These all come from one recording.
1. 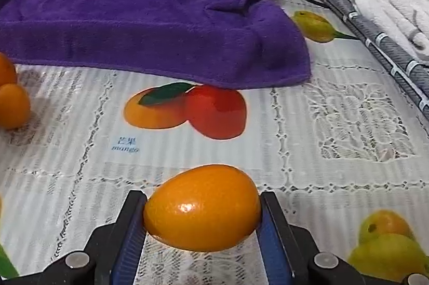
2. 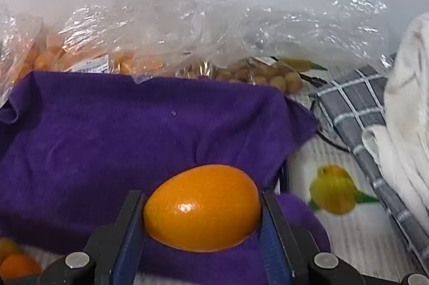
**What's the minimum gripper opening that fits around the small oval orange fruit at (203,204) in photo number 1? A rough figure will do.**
4cm

